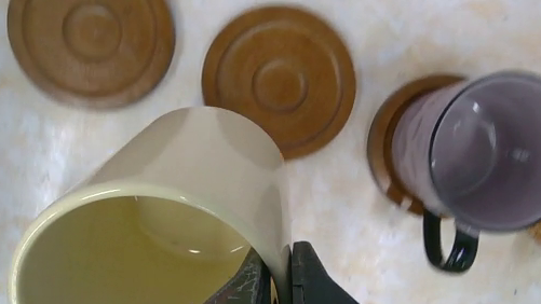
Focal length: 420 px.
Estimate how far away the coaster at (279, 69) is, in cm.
29.2
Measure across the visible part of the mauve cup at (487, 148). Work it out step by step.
Actual size ≈ 9.0 cm
Opposite edges: (463, 81), (518, 230)
Size in pixels = √((518 - 463)² + (230 - 81)²) = 159 px
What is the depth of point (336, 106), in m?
0.30
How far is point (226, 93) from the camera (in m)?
0.30
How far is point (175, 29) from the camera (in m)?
0.30
